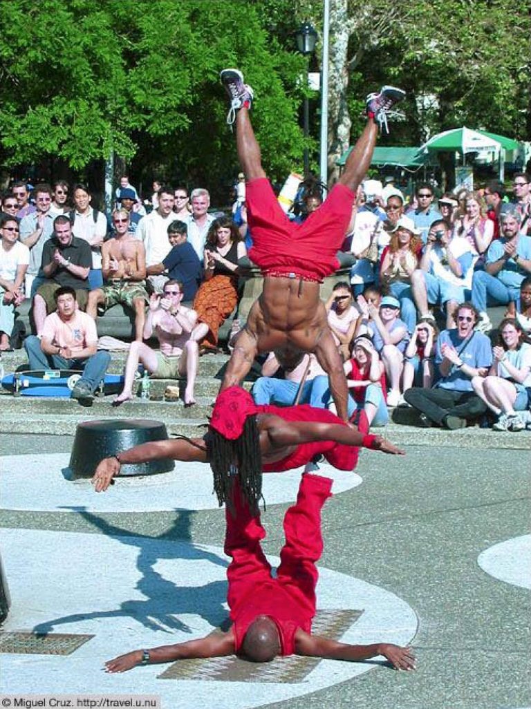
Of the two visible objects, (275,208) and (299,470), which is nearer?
(275,208)

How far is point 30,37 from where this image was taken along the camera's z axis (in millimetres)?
20094

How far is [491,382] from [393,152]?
23.7 metres

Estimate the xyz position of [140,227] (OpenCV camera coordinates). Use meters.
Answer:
(-1.45, -1.46, 14.61)

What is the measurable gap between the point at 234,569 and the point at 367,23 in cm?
2480

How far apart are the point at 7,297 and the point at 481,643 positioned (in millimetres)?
8924

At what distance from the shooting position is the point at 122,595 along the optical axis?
674cm

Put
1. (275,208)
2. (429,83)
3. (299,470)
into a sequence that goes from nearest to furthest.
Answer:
(275,208) < (299,470) < (429,83)

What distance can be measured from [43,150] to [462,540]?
14.7m

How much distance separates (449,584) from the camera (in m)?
7.08

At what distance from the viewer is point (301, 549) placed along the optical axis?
19.7ft

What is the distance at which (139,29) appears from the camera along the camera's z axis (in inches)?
890

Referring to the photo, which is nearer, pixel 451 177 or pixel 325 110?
pixel 325 110

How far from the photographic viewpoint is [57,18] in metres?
20.1

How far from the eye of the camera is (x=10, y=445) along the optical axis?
11531 mm

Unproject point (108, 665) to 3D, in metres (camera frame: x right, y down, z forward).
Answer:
(-0.69, 1.36, 5.53)

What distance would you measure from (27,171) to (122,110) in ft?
27.6

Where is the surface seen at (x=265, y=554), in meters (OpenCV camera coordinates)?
(0.00, 1.22, 7.72)

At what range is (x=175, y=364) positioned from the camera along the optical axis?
12.9 m

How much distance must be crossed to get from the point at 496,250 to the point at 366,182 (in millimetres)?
4282

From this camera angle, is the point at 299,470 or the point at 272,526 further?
the point at 299,470

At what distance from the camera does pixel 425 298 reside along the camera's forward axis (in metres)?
13.0

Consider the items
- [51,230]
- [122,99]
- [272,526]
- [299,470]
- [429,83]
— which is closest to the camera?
[272,526]
